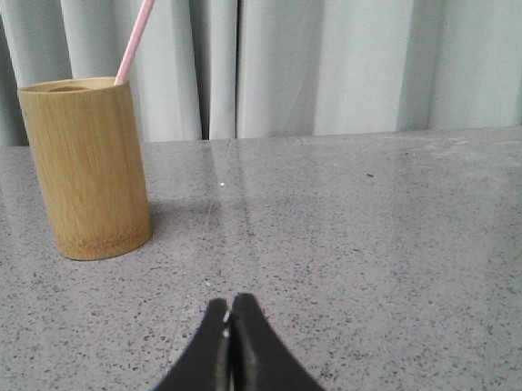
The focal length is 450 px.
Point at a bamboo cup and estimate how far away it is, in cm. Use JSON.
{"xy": [79, 120], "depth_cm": 30.4}
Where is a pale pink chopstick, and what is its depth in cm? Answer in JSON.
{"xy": [127, 61], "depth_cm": 32.9}
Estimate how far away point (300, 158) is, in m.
0.56
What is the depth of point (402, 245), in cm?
34.2
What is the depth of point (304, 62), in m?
0.67
